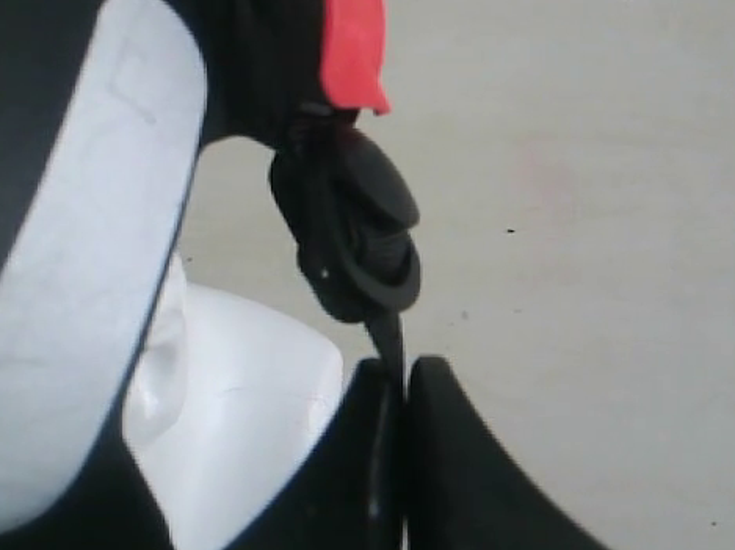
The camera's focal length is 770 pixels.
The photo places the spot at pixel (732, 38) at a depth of 17.9 inches.
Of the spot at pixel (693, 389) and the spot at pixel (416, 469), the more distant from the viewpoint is the spot at pixel (693, 389).
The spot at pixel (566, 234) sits 16.6 inches from the camera.
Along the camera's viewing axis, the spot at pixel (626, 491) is 14.6 inches out.
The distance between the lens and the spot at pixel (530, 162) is 17.4 inches.
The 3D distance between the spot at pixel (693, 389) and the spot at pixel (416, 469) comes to 12.8 inches.
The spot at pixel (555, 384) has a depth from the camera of 15.5 inches.
